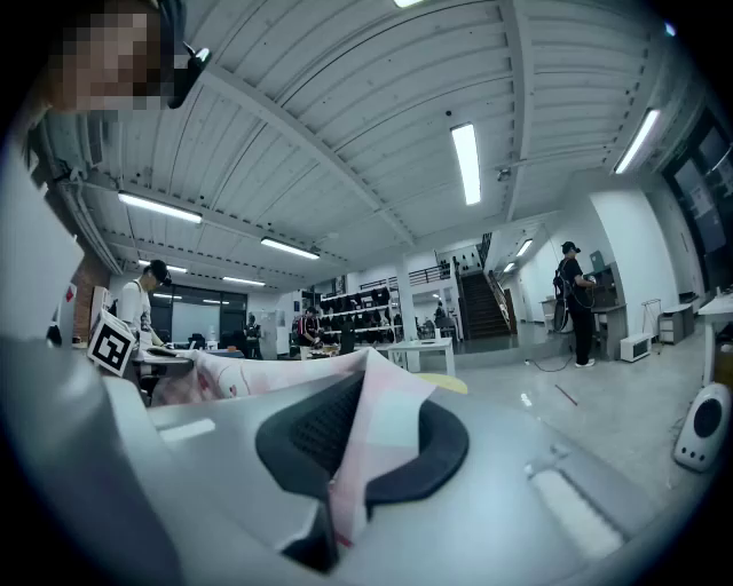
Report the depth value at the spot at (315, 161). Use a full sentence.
The spot at (315, 161) is at a depth of 1.64 meters.
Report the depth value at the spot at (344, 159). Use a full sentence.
The spot at (344, 159) is at a depth of 1.67 meters.
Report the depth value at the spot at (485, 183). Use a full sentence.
The spot at (485, 183) is at a depth of 2.06 meters.
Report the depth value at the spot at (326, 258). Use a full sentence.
The spot at (326, 258) is at a depth of 4.03 meters.
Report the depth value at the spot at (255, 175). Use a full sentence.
The spot at (255, 175) is at a depth of 1.63 meters.
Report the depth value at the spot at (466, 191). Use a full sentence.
The spot at (466, 191) is at a depth of 1.73 meters.
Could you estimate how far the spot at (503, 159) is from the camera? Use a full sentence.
The distance between the lens and the spot at (503, 159) is 1.58 meters.
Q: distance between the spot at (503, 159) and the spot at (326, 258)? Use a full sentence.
A straight line from the spot at (503, 159) to the spot at (326, 258) would be 3.81 meters long.
